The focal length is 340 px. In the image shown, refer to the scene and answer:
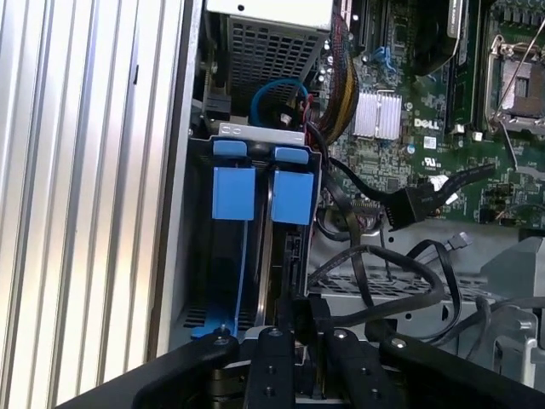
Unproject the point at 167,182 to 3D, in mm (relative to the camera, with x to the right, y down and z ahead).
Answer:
(-49, -12, 155)

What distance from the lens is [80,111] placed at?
1.013ft

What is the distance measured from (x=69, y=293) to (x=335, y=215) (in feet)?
0.842

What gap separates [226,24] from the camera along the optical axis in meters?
0.170

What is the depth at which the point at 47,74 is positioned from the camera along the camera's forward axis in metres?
0.304

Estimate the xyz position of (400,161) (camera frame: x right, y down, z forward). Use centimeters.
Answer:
(12.3, -4.5, 32.3)

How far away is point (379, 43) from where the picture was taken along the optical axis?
12.61 inches

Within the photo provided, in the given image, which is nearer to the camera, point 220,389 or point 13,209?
point 220,389

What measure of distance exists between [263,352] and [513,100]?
37.2 centimetres

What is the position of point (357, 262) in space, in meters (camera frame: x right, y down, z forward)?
(0.057, 0.036, 0.228)

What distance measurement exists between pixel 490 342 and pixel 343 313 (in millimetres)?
92

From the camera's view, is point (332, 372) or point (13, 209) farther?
point (13, 209)

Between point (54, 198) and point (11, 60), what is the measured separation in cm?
13.0

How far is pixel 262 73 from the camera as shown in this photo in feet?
0.729

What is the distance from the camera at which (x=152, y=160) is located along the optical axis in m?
0.317

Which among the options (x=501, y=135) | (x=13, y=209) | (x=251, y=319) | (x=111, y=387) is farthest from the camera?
(x=501, y=135)

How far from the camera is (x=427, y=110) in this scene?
0.327m

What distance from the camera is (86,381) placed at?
0.307m

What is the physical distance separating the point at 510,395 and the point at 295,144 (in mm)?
131

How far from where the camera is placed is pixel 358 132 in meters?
0.311

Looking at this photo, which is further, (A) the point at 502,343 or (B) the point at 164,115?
(B) the point at 164,115

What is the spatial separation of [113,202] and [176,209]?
0.621 ft

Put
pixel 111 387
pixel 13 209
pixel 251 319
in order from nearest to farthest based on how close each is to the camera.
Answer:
1. pixel 111 387
2. pixel 251 319
3. pixel 13 209
